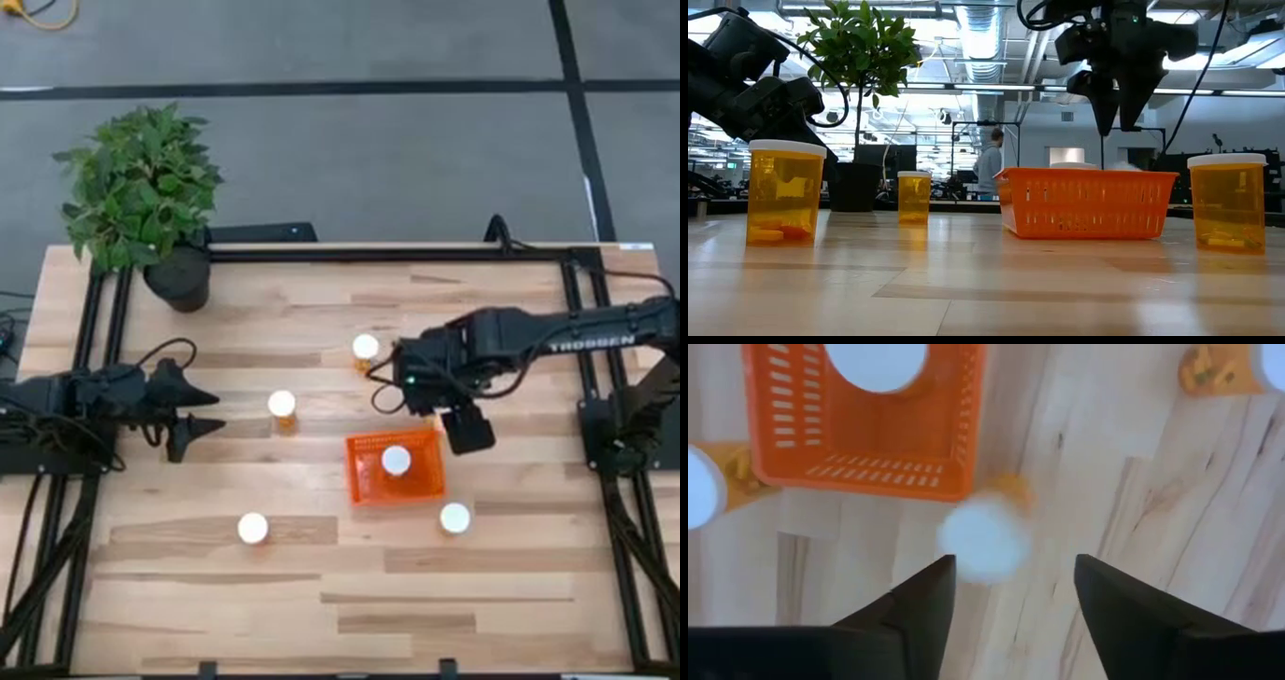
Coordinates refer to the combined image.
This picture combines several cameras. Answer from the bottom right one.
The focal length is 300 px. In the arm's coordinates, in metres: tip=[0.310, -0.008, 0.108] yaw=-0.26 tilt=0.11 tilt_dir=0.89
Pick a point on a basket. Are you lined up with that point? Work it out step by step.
Basket: pixel (861, 423)
Spot straight below the gripper: (994, 497)
Offset right in the image ≈ -0.092 m
Offset up in the image ≈ 0.052 m
Image right, in the arm's axes = (cos(yaw), sin(yaw)) = (cos(-0.26), sin(-0.26)) = (0.966, -0.257)
Image up, in the arm's axes = (-sin(yaw), cos(yaw)) = (0.257, 0.966)
Move = offset right × image right + offset up × image up = -0.092 × (0.966, -0.257) + 0.052 × (0.257, 0.966) = (-0.076, 0.074) m
Goal = tip + move = (0.310, -0.008) + (-0.076, 0.074) = (0.234, 0.066) m
Length of the move = √((-0.076)² + 0.074²) = 0.106 m
Lined up (within 0.02 m)? 0.106 ≥ 0.02, so no
